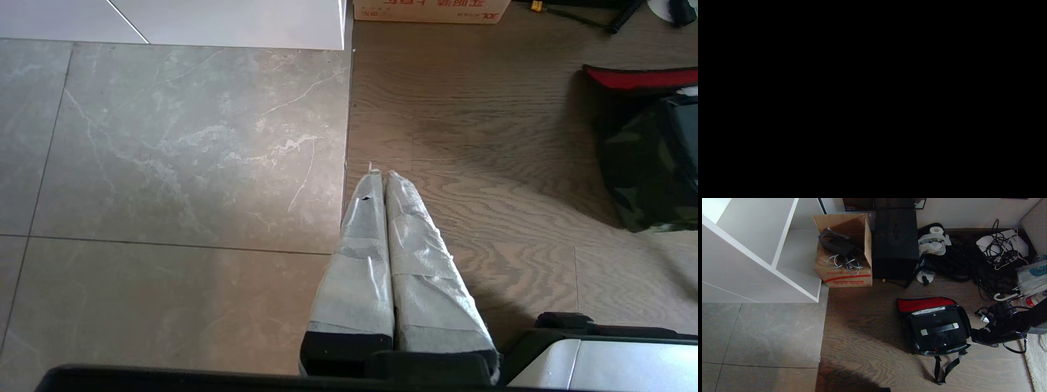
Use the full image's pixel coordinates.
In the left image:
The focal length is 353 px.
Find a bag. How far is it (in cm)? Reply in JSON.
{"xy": [649, 163], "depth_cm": 57.7}
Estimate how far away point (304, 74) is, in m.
0.749
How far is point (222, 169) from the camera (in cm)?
70.7
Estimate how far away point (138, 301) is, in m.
0.660
